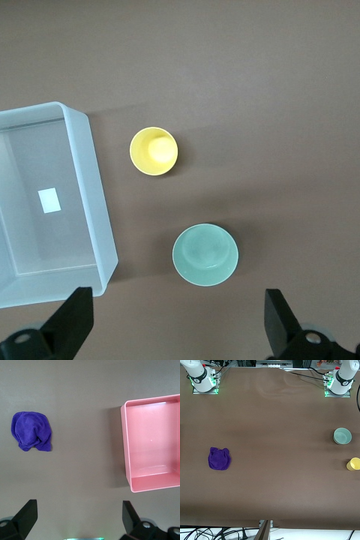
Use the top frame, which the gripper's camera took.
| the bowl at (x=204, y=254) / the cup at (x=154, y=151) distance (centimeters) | 21.7 |
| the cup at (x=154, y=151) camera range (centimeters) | 52.5 |
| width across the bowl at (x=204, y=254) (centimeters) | 12.1 |
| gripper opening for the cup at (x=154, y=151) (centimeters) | 8.3 |
